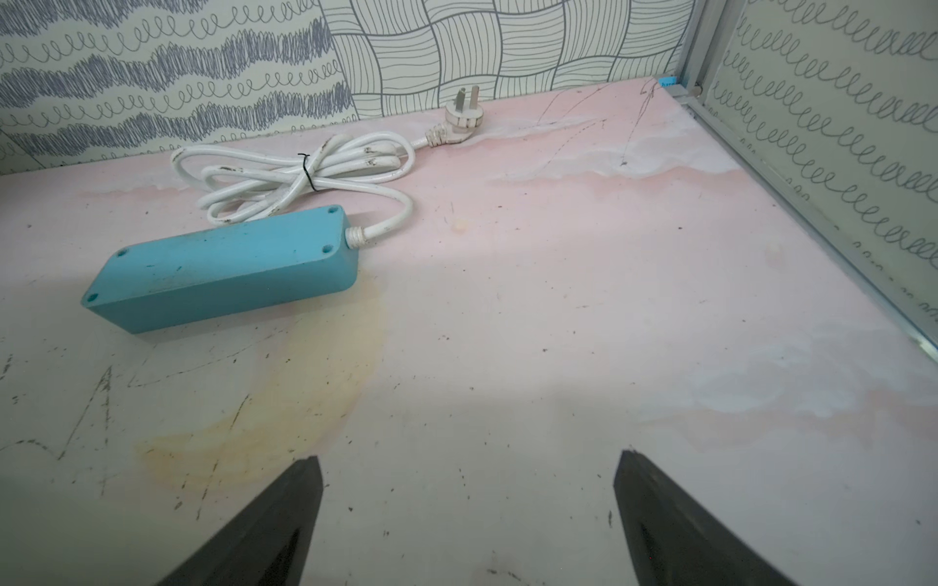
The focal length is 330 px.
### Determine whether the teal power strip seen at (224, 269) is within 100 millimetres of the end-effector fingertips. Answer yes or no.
No.

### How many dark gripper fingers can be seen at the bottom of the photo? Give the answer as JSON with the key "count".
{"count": 2}

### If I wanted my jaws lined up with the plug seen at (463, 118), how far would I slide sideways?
4 millimetres to the left.

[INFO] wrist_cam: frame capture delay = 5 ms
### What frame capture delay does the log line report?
The log line reports a frame capture delay of 5 ms.

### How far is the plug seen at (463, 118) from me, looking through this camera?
Roughly 289 millimetres.

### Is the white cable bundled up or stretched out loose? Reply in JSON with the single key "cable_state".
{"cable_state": "bundled up"}

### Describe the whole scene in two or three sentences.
A teal power strip with a coiled white cable and a plug lies on a pale pink and white surface that is marked with dark scuffs and a yellow crescent shape. Panels with hand-drawn patterns of loops and wavy lines stand behind it and to the right. Two dark gripper fingers reach in from the bottom of the view.

